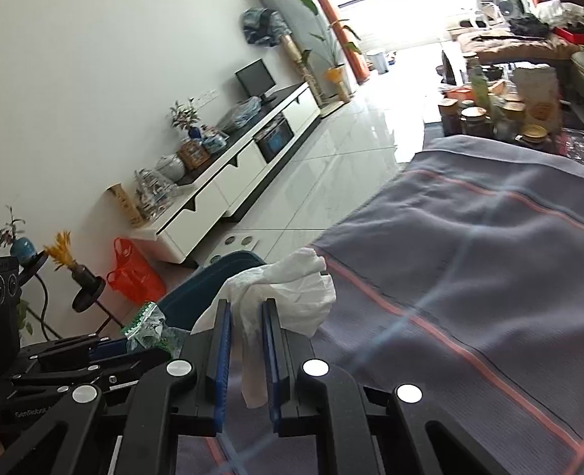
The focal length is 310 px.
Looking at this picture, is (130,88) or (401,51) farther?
(401,51)

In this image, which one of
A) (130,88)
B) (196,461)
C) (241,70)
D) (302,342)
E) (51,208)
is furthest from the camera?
(241,70)

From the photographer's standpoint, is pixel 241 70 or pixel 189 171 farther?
pixel 241 70

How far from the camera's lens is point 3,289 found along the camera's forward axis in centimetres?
14.8

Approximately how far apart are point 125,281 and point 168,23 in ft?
6.281

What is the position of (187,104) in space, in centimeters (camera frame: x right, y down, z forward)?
(-69.9, -92.6, 190.9)

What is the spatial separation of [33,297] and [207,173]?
1.225 meters

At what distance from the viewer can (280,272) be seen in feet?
0.398

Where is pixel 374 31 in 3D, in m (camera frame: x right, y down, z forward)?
(1.295, -2.890, 3.582)

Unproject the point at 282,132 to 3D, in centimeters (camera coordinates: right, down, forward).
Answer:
(-5.8, -79.0, 224.5)

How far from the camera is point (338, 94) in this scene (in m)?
2.904

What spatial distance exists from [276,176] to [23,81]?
6.105ft

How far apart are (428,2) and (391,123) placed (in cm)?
272.5

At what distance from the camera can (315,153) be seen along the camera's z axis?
226.9 cm

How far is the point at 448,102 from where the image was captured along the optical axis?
2.711 feet

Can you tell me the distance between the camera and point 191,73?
6.507 ft

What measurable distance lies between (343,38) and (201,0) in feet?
5.125

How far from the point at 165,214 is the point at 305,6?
8.226ft

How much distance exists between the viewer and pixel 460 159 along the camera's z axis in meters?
0.287

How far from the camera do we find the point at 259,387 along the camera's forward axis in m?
0.111

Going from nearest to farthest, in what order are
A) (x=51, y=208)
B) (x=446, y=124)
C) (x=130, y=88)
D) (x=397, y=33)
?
(x=446, y=124) < (x=51, y=208) < (x=130, y=88) < (x=397, y=33)

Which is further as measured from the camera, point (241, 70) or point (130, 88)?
point (241, 70)

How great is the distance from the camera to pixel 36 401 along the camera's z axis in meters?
0.097
